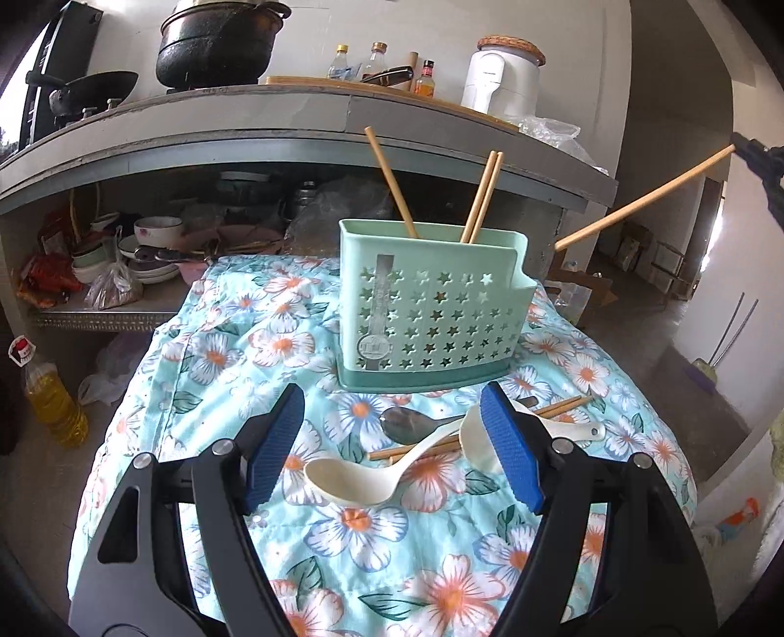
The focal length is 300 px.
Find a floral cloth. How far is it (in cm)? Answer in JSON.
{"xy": [220, 353], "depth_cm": 25.9}
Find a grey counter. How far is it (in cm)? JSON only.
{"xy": [342, 113], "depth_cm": 33.9}
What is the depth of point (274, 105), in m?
0.308
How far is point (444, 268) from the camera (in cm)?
21.7
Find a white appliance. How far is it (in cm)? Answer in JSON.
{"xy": [499, 83], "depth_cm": 57.9}
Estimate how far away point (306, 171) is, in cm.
78.0
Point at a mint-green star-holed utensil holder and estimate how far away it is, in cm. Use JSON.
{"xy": [431, 313], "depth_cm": 23.6}
